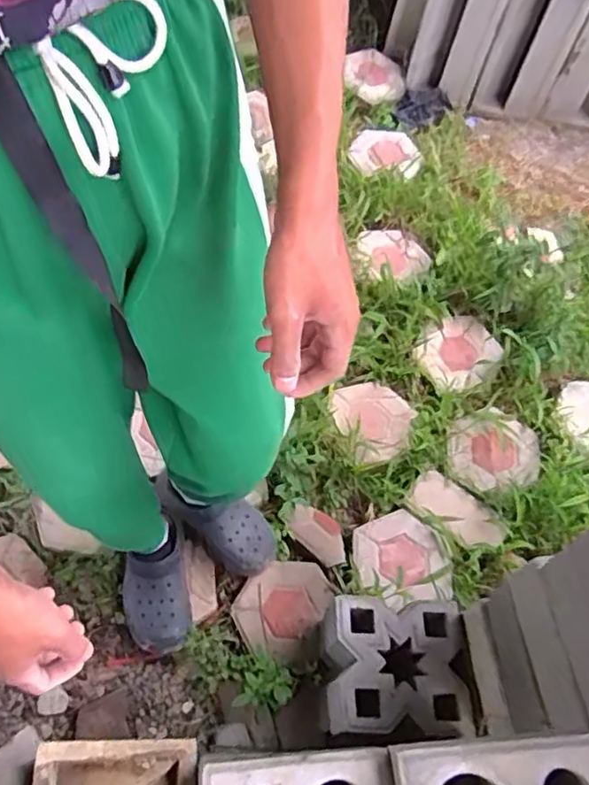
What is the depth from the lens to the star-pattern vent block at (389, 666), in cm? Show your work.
Opposite edges: (324, 700), (471, 701)
Physical span parallel to the image plane: about 23.3 cm
Apparent span = sqrt((471 - 324)^2 + (701 - 700)^2) = 147 px
Focal length: about 610 px
Distance = focal length * physical span / apparent span = 610 * 23.3 / 147 = 96.7 cm
